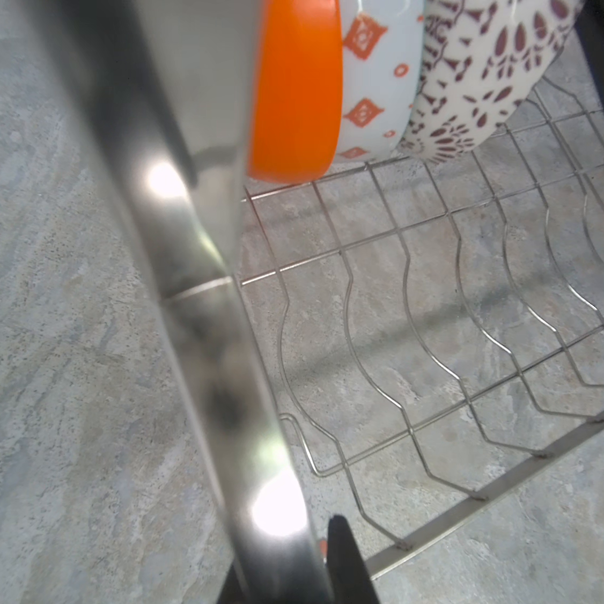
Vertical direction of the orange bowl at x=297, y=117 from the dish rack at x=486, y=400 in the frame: up
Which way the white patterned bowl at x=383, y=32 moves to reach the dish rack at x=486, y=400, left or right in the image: right.
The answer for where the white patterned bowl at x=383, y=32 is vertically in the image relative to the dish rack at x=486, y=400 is up.
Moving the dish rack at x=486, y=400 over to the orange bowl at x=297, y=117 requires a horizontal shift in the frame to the left.
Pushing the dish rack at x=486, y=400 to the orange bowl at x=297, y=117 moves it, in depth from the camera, closer
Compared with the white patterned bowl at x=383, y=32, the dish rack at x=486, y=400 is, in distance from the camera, farther.
